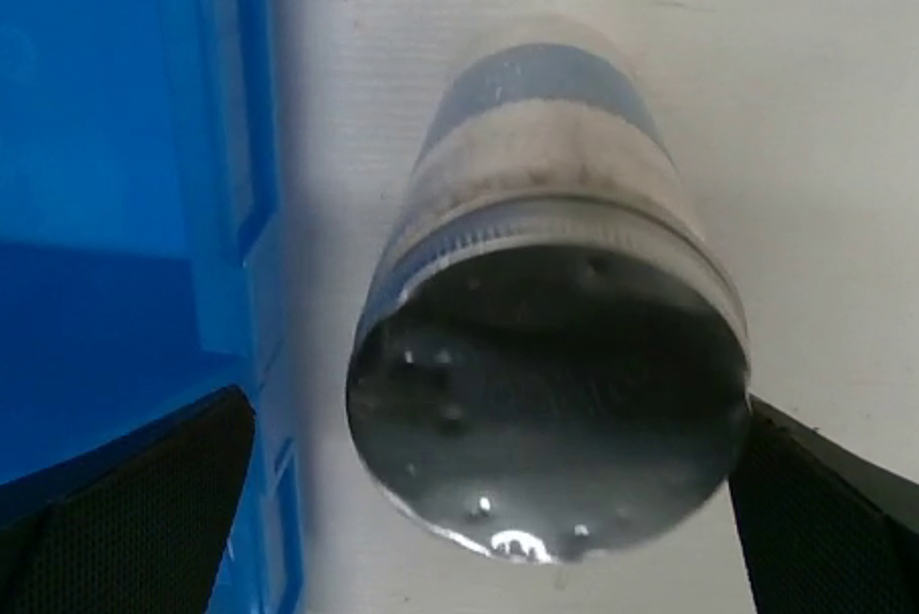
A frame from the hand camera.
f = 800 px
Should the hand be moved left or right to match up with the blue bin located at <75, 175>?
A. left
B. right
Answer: A
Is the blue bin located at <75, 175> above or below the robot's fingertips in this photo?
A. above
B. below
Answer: A
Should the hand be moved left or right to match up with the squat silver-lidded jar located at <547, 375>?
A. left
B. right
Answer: B
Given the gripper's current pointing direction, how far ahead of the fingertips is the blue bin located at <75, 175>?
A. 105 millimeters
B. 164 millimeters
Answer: A
